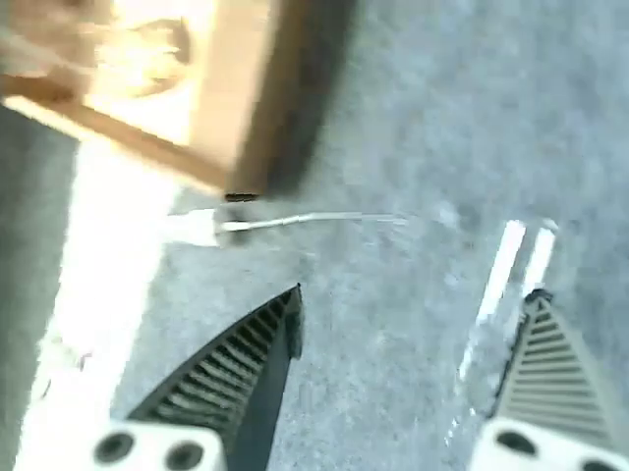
- range to the cardboard box at (231, 118): 257 millimeters
- depth of the grey carpet at (423, 129): 224 millimeters
- sensor-to-point (372, 144) distance: 233 millimeters
- camera depth of point (168, 320): 293 millimeters
- point (485, 396) distance from viewpoint: 231 millimeters
- distance camera to point (266, 163): 248 millimeters
- the grey carpet at (423, 129) → point (259, 118) length: 82 millimeters
- farther target (point (240, 304), point (259, 118)): point (240, 304)
